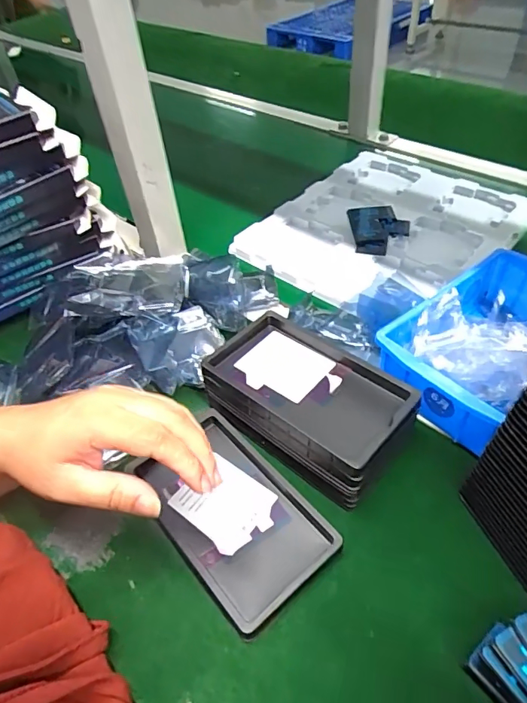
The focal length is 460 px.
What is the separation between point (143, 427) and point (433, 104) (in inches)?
40.52

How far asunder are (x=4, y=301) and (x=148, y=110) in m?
0.258

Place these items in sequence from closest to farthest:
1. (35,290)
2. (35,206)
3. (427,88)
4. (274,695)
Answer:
(274,695), (35,206), (35,290), (427,88)

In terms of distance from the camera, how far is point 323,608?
1.024 ft

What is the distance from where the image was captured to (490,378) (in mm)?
411

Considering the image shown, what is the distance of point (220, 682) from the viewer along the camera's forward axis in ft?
0.941

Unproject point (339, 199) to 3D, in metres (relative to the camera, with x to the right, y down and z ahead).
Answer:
(0.112, -0.224, 0.680)

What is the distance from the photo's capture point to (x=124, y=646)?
306 millimetres

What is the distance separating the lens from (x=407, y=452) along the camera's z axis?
38.8 cm

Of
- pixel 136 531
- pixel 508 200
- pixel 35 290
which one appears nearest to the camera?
pixel 136 531

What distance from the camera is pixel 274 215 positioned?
0.634 meters

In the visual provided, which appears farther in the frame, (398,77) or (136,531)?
(398,77)

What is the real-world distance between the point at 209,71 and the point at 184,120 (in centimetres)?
25.6

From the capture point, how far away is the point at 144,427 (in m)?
0.253

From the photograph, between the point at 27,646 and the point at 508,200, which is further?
the point at 508,200

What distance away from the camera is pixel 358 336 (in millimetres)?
476

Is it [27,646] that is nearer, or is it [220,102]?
[27,646]

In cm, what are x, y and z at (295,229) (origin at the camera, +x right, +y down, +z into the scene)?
(4.4, -16.8, 63.6)

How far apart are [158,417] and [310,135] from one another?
78.1cm

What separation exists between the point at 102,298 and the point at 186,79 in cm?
88.0

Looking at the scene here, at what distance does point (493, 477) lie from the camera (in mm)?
317

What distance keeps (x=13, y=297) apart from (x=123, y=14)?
30.3 centimetres

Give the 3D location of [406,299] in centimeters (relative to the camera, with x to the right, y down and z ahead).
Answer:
(14.3, -5.2, 46.2)
